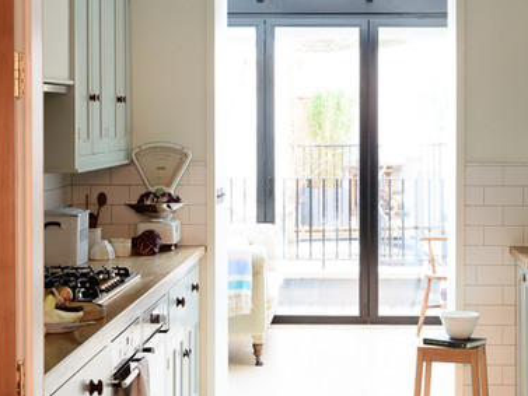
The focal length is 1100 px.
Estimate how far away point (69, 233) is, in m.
4.758
